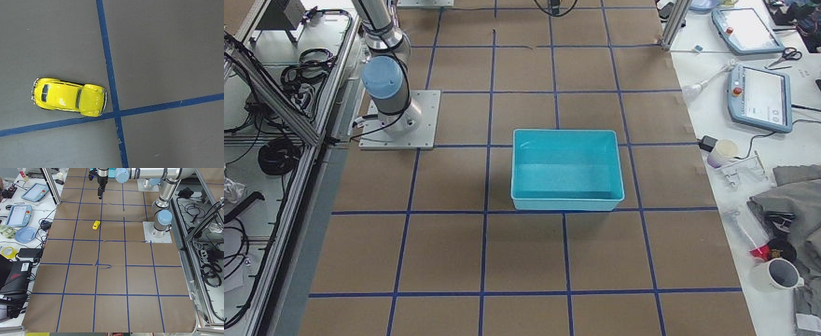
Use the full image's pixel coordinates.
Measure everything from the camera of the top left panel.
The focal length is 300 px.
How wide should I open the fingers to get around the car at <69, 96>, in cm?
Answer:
4.4 cm
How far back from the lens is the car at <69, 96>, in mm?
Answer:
439 mm
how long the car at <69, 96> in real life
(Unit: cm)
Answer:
11.4 cm
